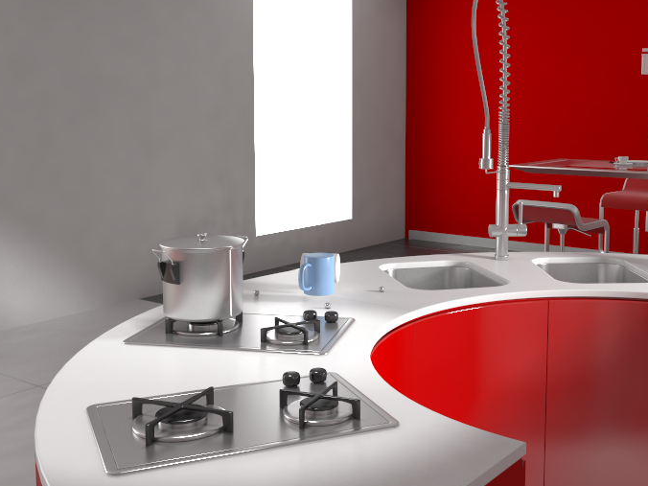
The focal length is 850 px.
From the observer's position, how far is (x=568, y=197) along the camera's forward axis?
757 cm

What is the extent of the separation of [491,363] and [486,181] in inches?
234

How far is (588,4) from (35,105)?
15.3 feet

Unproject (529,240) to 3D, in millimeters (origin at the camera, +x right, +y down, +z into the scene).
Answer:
(1930, -25, 7876)

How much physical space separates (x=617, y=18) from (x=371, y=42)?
228cm

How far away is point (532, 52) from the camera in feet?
24.9

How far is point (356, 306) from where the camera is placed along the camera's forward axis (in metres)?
2.19

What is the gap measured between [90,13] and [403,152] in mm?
3834

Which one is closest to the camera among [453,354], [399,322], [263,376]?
[263,376]

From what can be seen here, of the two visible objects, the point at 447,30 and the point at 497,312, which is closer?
the point at 497,312

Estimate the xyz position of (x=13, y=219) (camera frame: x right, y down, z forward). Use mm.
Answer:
(-1895, -146, 5369)

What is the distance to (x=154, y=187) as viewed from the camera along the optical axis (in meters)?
6.18

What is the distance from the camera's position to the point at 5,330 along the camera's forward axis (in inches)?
213

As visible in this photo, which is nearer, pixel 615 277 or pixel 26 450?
pixel 615 277

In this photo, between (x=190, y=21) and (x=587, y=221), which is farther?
(x=190, y=21)

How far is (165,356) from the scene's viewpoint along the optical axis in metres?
1.79

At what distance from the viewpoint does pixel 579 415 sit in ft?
7.89

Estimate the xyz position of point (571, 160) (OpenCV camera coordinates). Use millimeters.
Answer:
(1722, -571, 5784)

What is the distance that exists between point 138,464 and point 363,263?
1.58 meters

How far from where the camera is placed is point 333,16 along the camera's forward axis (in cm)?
787

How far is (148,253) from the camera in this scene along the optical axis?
6203 mm

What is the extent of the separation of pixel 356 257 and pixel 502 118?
5032mm

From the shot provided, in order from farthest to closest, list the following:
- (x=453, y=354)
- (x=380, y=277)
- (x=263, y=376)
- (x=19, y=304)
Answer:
(x=19, y=304), (x=380, y=277), (x=453, y=354), (x=263, y=376)
